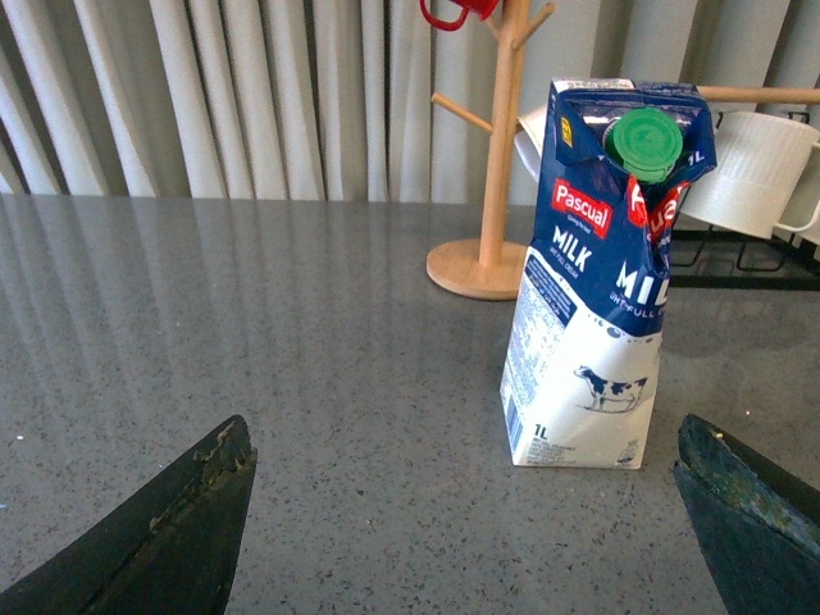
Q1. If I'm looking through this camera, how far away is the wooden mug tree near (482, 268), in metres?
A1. 0.51 metres

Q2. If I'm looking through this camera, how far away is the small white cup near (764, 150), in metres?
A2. 0.43 metres

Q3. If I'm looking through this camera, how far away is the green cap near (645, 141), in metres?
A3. 0.22 metres

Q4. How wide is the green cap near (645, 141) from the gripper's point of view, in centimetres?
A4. 3 centimetres

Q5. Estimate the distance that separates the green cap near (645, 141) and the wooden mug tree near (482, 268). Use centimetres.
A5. 30 centimetres

